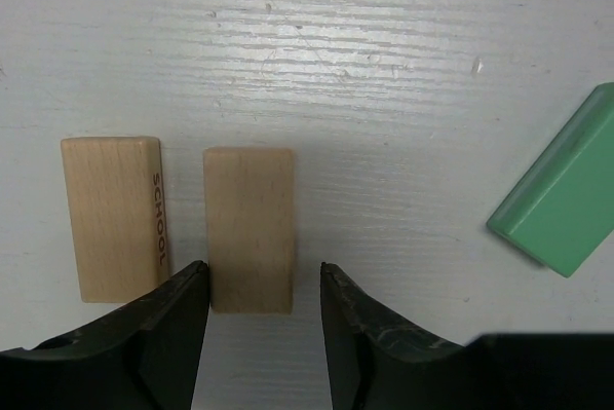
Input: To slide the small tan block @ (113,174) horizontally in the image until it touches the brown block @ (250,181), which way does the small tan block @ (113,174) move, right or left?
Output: Right.
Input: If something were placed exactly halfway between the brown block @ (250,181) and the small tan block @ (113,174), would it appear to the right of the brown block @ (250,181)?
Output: No.
